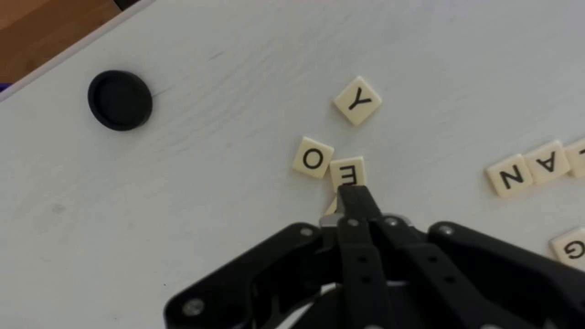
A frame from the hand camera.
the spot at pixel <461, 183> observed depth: 0.19 m
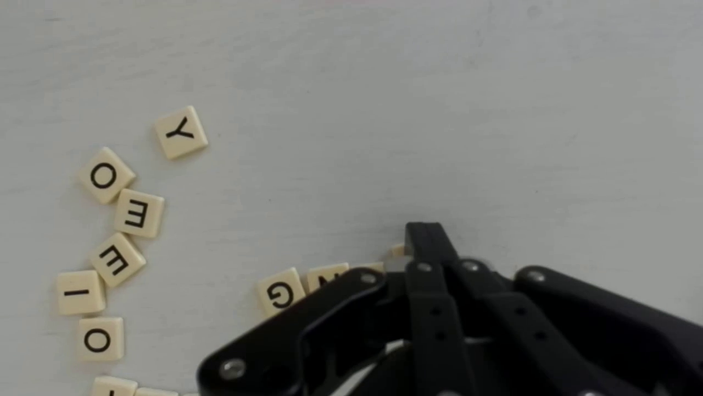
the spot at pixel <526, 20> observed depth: 0.18 m
